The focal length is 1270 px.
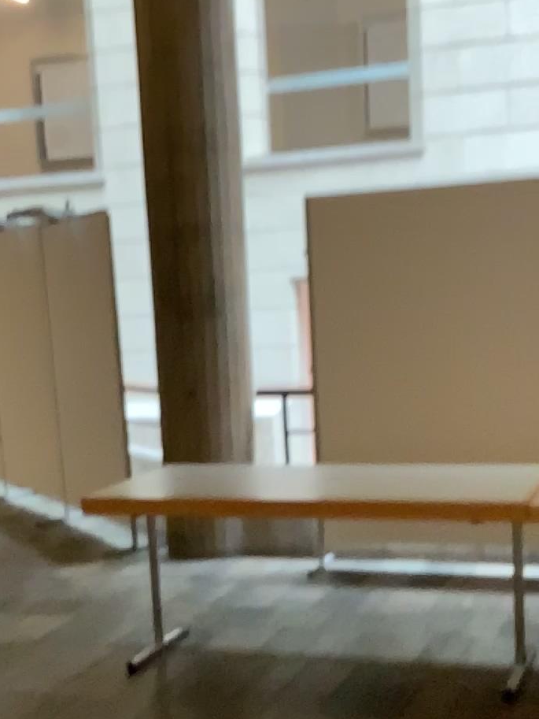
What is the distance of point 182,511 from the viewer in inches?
185

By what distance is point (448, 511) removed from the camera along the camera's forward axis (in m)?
4.48

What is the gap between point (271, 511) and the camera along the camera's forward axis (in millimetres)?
4628

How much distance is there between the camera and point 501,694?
447 cm

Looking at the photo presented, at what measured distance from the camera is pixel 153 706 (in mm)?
4498
